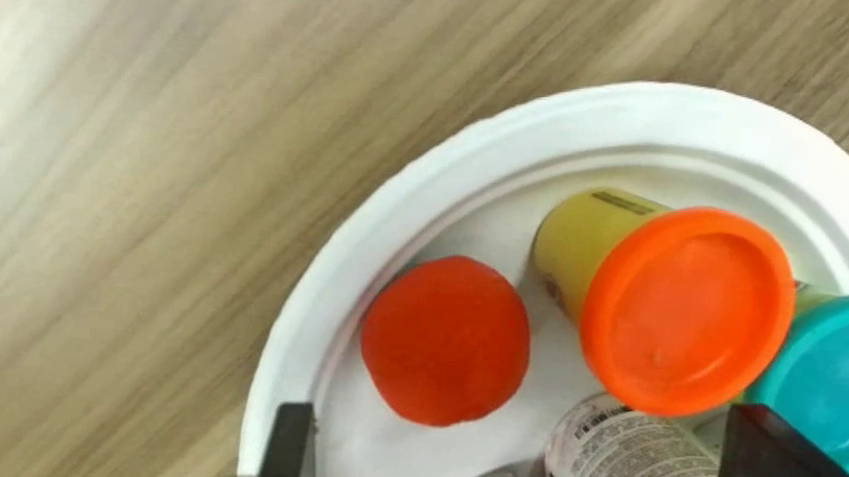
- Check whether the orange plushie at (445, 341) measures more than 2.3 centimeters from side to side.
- Yes
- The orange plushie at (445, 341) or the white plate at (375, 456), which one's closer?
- The orange plushie
